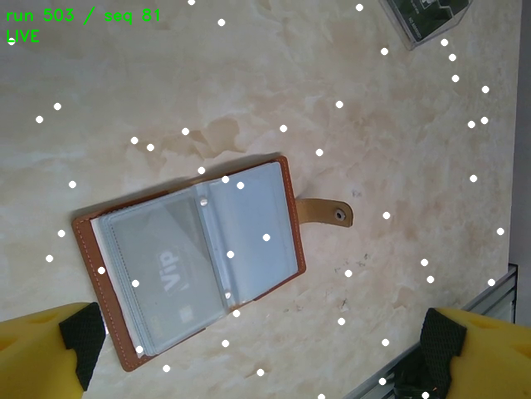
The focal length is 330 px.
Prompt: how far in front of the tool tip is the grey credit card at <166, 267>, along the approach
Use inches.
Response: 3.9in

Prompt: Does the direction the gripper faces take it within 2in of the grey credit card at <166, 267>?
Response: nope

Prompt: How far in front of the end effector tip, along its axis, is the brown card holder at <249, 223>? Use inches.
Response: 5.5in

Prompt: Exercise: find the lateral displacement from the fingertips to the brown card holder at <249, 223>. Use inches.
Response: left 0.4in

